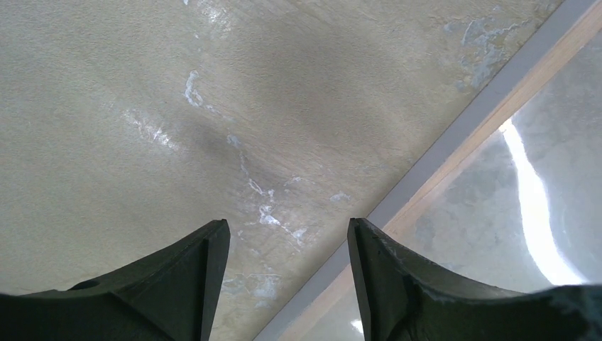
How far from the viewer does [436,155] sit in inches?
7.76

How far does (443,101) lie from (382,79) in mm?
42

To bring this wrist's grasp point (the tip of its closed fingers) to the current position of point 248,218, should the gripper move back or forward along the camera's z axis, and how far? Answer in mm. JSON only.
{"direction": "forward", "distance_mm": 48}

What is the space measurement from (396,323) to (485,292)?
0.029 metres

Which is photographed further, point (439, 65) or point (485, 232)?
point (485, 232)

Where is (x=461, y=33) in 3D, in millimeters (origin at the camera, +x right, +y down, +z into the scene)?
(88, -79, 170)

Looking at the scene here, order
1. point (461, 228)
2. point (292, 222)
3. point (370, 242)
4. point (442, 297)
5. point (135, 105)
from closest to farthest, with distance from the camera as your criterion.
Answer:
point (442, 297) → point (370, 242) → point (135, 105) → point (292, 222) → point (461, 228)

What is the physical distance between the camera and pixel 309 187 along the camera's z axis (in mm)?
194

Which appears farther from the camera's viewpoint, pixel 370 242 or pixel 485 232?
pixel 485 232

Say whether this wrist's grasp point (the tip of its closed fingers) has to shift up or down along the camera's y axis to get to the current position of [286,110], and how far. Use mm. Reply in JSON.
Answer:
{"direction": "up", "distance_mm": 61}

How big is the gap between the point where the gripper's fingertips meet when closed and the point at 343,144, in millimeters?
65

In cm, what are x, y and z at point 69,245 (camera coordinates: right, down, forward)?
(-14.7, 4.5, 18.8)

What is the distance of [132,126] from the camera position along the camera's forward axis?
166mm

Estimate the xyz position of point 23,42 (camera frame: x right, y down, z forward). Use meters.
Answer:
(-0.135, -0.063, 0.145)

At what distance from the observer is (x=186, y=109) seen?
0.545 feet

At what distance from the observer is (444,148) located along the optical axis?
0.196 meters

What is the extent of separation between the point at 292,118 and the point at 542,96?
159 mm

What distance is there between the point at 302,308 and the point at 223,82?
171mm

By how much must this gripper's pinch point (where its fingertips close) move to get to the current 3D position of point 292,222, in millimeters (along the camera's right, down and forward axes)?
(-1, 7, 54)

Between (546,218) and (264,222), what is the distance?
0.213 metres

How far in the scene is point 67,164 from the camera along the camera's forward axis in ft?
0.554

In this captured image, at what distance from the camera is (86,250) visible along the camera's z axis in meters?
0.190

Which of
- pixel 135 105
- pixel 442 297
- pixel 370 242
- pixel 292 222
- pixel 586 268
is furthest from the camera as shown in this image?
pixel 586 268

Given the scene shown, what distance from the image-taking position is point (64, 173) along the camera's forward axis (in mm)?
171

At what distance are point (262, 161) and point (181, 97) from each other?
57mm

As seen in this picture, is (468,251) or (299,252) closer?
(299,252)

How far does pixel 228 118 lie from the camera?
0.171 m
